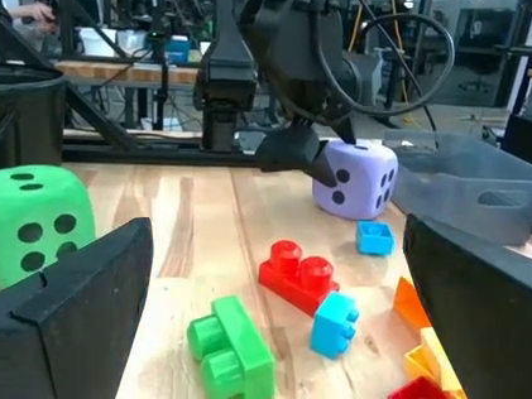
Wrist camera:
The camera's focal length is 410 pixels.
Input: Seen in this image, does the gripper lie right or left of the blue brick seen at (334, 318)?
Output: left
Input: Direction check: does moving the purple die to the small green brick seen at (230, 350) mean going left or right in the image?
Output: left
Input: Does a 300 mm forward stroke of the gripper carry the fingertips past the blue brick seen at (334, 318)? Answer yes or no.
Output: yes
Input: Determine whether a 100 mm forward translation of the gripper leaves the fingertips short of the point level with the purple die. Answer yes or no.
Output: yes
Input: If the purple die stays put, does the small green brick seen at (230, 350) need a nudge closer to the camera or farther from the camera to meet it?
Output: farther
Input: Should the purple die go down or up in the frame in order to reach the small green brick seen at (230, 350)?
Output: down
